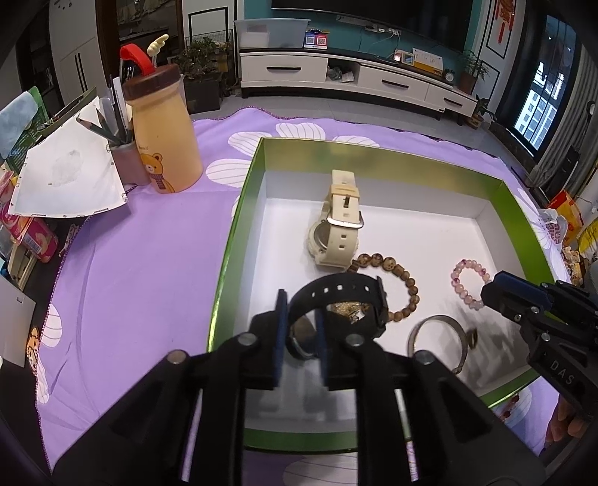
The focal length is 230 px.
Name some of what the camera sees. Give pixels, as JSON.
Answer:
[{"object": "black watch", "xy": [338, 299]}]

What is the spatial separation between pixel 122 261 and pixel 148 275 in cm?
3.9

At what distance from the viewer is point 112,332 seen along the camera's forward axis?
0.136 meters

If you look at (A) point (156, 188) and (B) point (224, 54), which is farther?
(B) point (224, 54)

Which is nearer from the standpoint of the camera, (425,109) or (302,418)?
(302,418)

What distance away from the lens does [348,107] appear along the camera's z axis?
144.7cm

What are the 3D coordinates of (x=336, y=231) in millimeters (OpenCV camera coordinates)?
(25, -4, 149)

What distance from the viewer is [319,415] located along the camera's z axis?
121 mm

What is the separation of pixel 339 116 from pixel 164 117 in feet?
4.587

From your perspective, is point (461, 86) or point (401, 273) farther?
point (461, 86)

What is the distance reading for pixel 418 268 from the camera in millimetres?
194

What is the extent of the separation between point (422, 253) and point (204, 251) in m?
0.207

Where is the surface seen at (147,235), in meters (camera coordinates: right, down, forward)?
(-0.154, -0.002, 0.198)

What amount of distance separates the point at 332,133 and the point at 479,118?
242.0 cm

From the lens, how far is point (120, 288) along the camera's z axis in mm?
161

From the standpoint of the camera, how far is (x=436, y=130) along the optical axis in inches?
56.51

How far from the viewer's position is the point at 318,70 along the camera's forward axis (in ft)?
4.237

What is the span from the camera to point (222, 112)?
1300 mm
